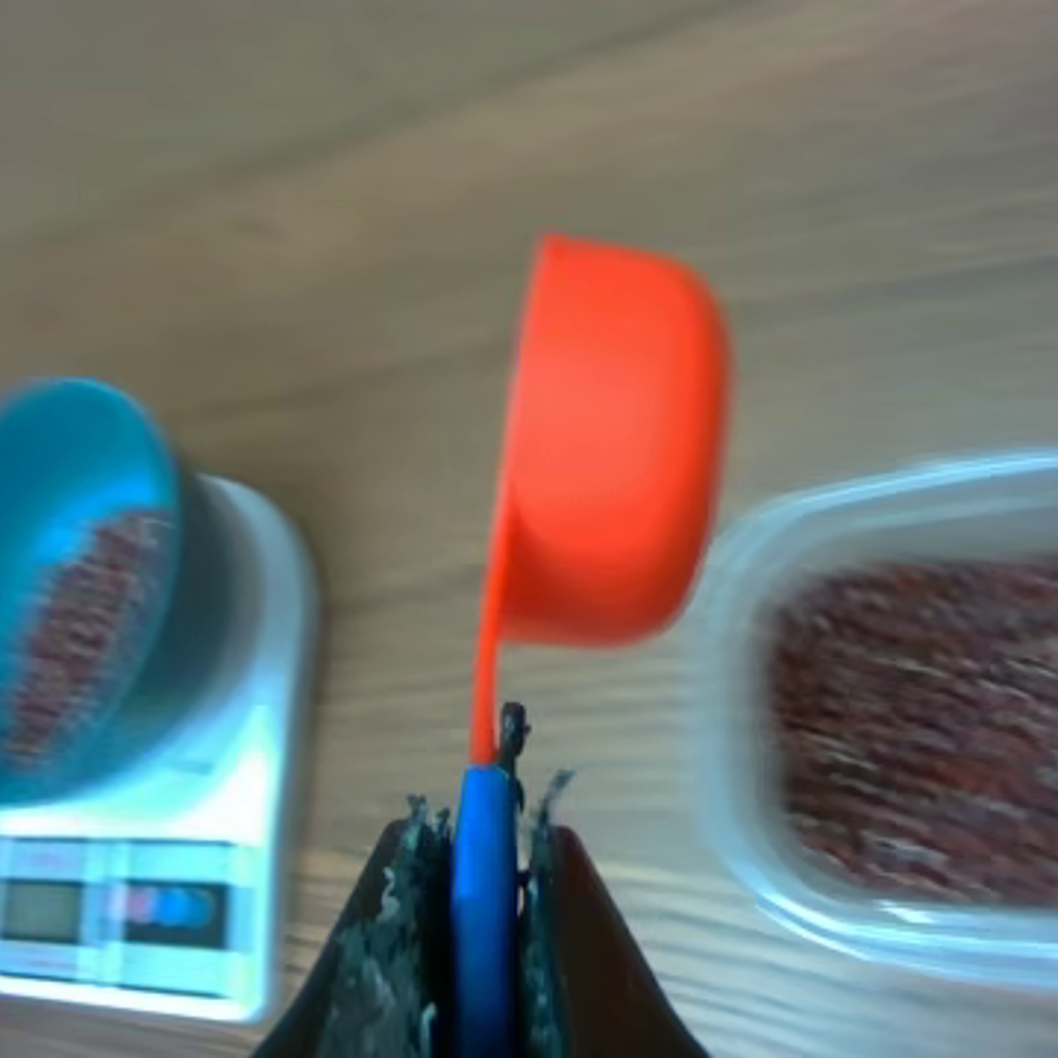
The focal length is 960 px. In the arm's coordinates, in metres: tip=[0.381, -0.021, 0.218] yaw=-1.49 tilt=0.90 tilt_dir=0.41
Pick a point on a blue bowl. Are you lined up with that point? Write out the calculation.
Blue bowl: pixel (60, 459)
Going straight down, the gripper lands at: (757, 909)
Error right in the picture ≈ -0.285 m
Error up in the picture ≈ 0.182 m
Picture right, in the arm's axes = (cos(yaw), sin(yaw)) = (cos(-1.49), sin(-1.49)) = (0.081, -0.997)
Picture up, in the arm's axes = (-sin(yaw), cos(yaw)) = (0.997, 0.081)
Move = error right × picture right + error up × picture up = -0.285 × (0.081, -0.997) + 0.182 × (0.997, 0.081) = (0.158, 0.299) m
Goal = tip + move = (0.381, -0.021) + (0.158, 0.299) = (0.539, 0.278) m
Distance to move = √(0.158² + 0.299²) = 0.338 m
Lined up (within 0.02 m)? 0.338 ≥ 0.02, so no
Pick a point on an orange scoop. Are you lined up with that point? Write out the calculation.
Orange scoop: pixel (621, 362)
Going straight down, the gripper lands at: (757, 909)
Error right in the picture ≈ 0.011 m, after correcting for the viewing angle (in raw pixels, the point is left of the landing spot)
Error up in the picture ≈ 0.064 m
Picture right, in the arm's axes = (cos(yaw), sin(yaw)) = (cos(-1.49), sin(-1.49)) = (0.081, -0.997)
Picture up, in the arm's axes = (-sin(yaw), cos(yaw)) = (0.997, 0.081)
Move = error right × picture right + error up × picture up = 0.011 × (0.081, -0.997) + 0.064 × (0.997, 0.081) = (0.065, -0.006) m
Goal = tip + move = (0.381, -0.021) + (0.065, -0.006) = (0.446, -0.027) m
Distance to move = √(0.065² + (-0.006)²) = 0.065 m
Lined up (within 0.02 m)? 0.065 ≥ 0.02, so no
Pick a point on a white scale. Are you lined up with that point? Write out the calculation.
White scale: pixel (124, 880)
Going straight down, the gripper lands at: (757, 909)
Error right in the picture ≈ -0.261 m
Error up in the picture ≈ 0.011 m
Picture right, in the arm's axes = (cos(yaw), sin(yaw)) = (cos(-1.49), sin(-1.49)) = (0.081, -0.997)
Picture up, in the arm's axes = (-sin(yaw), cos(yaw)) = (0.997, 0.081)
Move = error right × picture right + error up × picture up = -0.261 × (0.081, -0.997) + 0.011 × (0.997, 0.081) = (-0.010, 0.261) m
Goal = tip + move = (0.381, -0.021) + (-0.010, 0.261) = (0.371, 0.240) m
Distance to move = √((-0.010)² + 0.261²) = 0.261 m
Lined up (within 0.02 m)? 0.261 ≥ 0.02, so no
